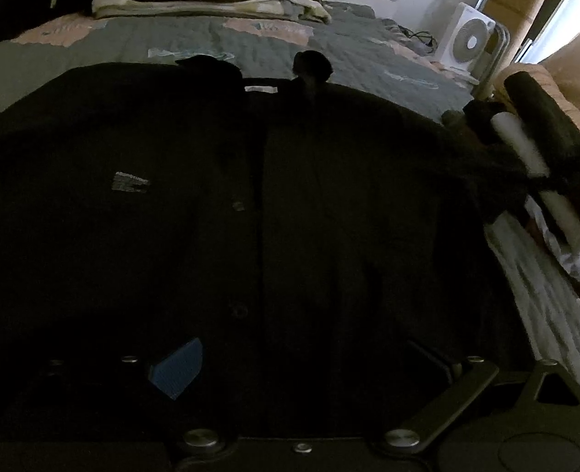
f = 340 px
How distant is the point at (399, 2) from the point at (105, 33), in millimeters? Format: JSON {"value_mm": 1264}
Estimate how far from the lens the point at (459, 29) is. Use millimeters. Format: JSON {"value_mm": 1114}
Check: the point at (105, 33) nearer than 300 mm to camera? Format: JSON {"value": false}
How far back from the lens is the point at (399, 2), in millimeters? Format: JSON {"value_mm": 1232}
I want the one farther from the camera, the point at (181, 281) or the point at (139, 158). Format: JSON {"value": "point at (139, 158)"}
